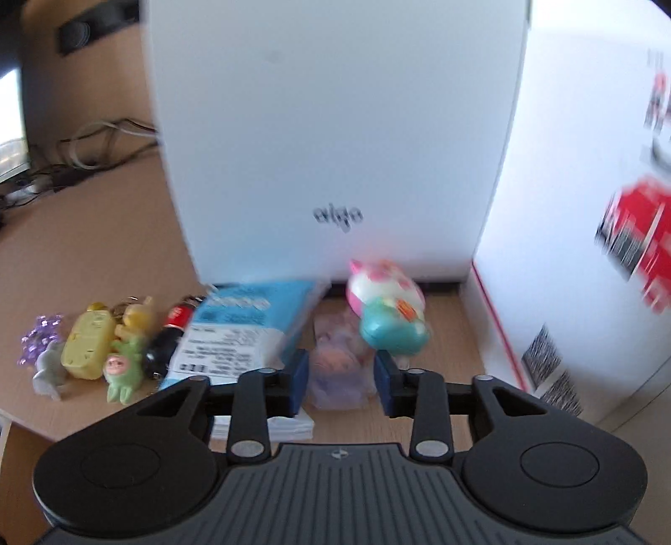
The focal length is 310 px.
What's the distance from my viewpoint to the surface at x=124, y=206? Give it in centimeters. Roughly 36.2cm from the viewpoint.
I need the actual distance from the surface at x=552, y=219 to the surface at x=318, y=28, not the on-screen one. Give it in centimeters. My estimate is 14.3cm.
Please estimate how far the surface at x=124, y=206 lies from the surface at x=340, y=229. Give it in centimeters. ~36.1cm
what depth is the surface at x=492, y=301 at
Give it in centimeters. Estimated at 18.3cm.
